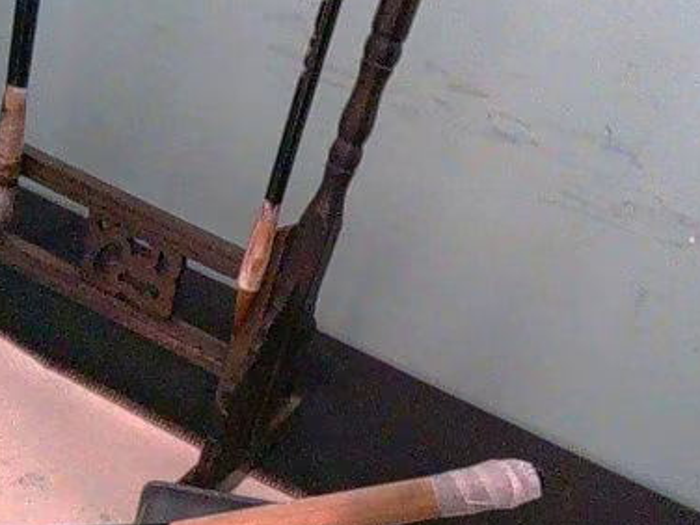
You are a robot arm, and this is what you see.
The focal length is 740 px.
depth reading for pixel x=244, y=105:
0.482 m
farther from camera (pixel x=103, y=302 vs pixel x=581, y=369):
Pixel x=581, y=369
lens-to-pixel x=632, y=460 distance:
0.446 m
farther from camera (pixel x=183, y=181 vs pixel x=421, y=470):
Pixel x=183, y=181
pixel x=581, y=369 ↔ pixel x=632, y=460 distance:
0.071 m
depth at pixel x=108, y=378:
0.384 m
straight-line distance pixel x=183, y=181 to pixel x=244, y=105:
0.071 m
